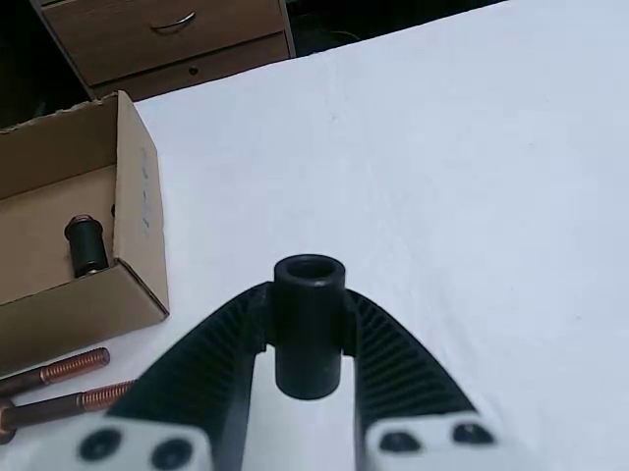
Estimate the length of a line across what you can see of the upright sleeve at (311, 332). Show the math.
Real span ≈ 4.2 cm
Opposite edges: (311, 254), (311, 399)
Span in the image = 399 - 254 = 145 px
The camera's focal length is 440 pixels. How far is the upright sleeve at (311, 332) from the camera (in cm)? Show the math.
Distance = focal length · real span / span in the image = 440 · 4.2 / 145 = 12.7 cm
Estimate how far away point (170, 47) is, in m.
0.865
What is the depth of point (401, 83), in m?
0.308
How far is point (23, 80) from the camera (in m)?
1.008
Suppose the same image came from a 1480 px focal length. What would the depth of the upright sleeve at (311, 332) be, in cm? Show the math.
Distance = focal length · real span / span in the image = 1480 · 4.2 / 145 = 42.9 cm
